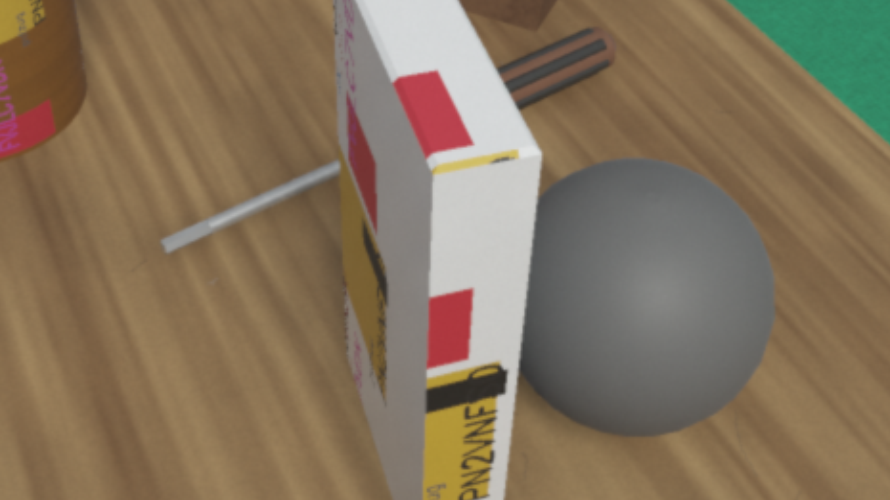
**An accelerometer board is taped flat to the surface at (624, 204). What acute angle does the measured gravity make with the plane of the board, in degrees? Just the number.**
80

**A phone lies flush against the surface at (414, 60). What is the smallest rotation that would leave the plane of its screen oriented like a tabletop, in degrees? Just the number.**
0

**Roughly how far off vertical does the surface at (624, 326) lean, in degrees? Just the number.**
38

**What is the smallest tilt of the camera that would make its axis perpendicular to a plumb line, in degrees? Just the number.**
47

